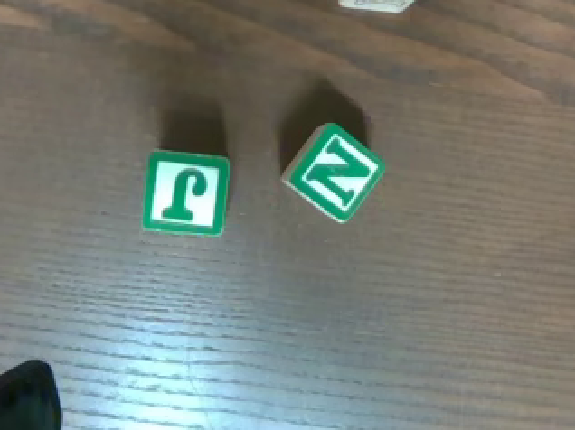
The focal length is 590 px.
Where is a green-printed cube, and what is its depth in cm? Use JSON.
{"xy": [333, 172], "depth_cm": 22.9}
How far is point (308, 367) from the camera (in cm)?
26.2
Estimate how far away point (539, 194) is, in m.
0.276
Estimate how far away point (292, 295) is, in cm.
26.0
